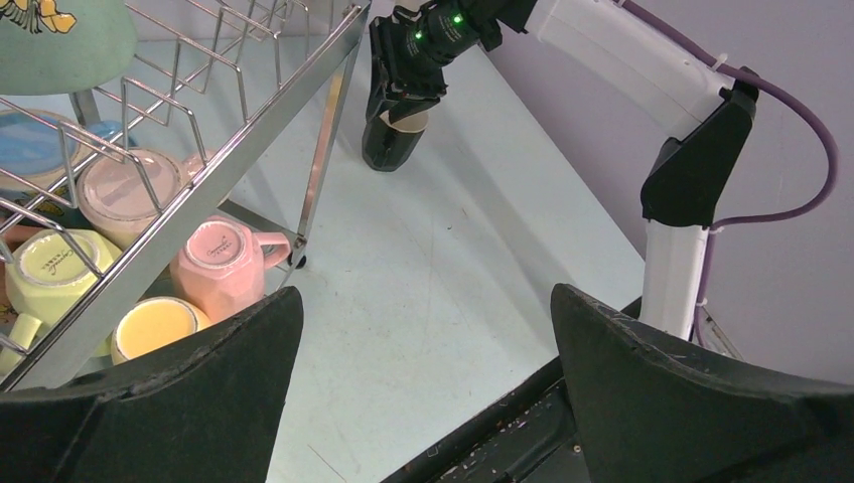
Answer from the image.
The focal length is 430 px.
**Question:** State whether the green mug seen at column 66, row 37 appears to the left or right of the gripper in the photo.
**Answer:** left

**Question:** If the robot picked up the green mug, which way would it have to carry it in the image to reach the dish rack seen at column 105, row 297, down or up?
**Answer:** down

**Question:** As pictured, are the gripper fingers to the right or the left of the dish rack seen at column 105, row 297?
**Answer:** right

